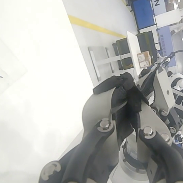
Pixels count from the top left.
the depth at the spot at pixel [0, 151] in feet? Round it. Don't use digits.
one foot
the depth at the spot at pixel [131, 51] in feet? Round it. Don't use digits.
six feet
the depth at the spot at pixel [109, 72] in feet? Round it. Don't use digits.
nine feet
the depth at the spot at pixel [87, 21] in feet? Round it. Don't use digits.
seven feet
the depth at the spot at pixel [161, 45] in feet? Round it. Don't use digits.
eighteen feet
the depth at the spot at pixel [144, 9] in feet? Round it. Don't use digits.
seventeen feet
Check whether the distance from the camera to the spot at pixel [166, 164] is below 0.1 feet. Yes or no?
no
